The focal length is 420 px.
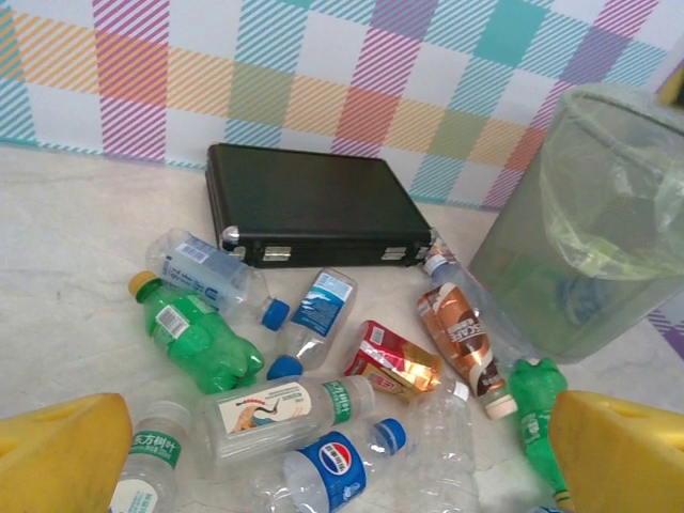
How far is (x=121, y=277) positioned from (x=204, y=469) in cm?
23.4

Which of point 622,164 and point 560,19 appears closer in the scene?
point 622,164

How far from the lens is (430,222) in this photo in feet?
2.438

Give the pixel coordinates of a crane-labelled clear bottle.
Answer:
[273,412]

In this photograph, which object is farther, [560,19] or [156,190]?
[560,19]

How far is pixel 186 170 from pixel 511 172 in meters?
0.606

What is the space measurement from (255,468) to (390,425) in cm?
13.3

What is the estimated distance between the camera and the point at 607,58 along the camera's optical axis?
0.694 m

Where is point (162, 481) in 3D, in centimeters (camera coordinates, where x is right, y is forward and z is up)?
(-12.2, 29.4, -15.8)

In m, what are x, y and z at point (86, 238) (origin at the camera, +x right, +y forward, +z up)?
(-0.295, 0.492, 0.022)

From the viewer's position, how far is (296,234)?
1.672 ft

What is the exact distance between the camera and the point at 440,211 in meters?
0.786

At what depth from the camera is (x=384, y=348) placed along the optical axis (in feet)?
1.395

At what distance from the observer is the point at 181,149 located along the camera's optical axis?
0.660 m

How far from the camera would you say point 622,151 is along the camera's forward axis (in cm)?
39.2

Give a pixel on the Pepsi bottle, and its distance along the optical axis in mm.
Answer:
[331,470], 323 mm

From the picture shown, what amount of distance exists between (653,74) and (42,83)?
97.5 centimetres

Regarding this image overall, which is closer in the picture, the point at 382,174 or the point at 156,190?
the point at 156,190

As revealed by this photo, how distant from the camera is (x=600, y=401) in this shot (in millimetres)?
82
